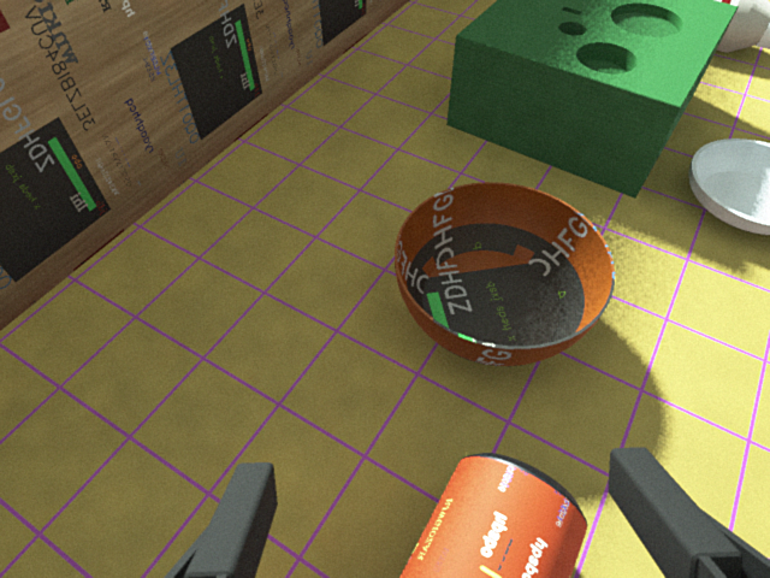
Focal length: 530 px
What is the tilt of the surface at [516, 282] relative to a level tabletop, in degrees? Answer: 0
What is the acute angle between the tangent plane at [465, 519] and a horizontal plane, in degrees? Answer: 34
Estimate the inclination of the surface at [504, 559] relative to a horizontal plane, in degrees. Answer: 5
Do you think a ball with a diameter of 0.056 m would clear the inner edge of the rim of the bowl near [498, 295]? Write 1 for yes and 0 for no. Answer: 1
